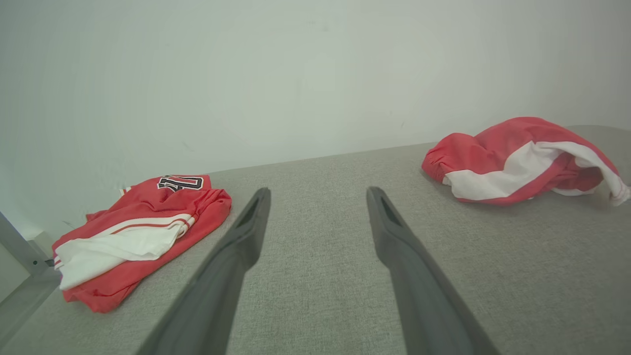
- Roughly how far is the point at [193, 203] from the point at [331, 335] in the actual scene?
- Approximately 24.1cm.
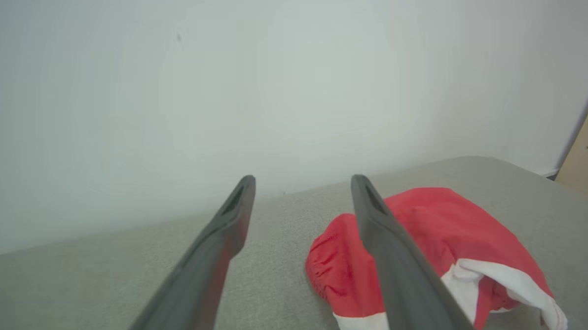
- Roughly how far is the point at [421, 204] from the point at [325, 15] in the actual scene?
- Approximately 38.9cm.
